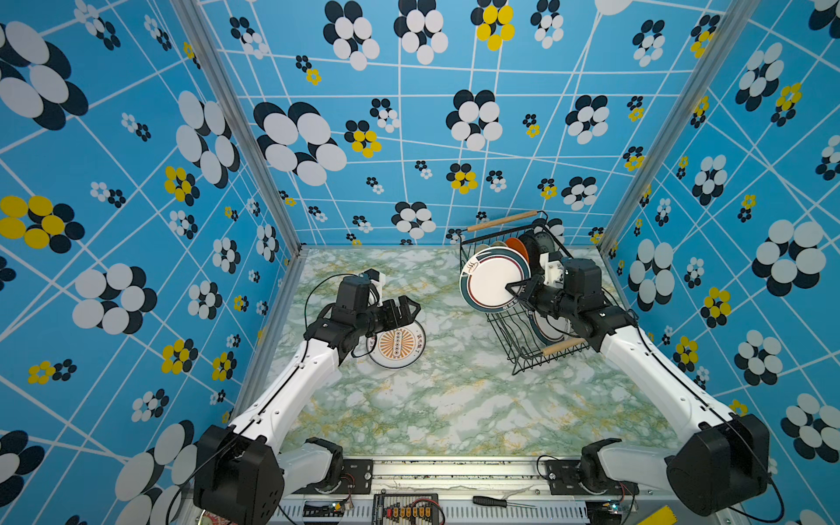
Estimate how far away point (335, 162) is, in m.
1.004
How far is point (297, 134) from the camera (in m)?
0.930
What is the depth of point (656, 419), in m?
0.832
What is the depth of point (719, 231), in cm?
76.6
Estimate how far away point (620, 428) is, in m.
0.820
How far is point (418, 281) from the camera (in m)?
1.124
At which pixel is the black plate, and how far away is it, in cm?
(530, 240), 103.9 cm
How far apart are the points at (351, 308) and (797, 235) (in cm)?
86.1
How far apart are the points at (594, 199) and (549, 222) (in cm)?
16.2
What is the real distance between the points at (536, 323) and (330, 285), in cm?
69.2
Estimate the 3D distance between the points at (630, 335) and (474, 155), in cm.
68.1
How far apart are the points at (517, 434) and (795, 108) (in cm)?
88.3
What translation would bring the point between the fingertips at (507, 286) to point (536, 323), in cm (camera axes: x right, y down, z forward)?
13.5, 12.0, 19.1
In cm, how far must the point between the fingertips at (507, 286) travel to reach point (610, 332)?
28.7
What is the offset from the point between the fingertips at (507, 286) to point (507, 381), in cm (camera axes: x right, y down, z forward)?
2.6, 26.9, 10.4
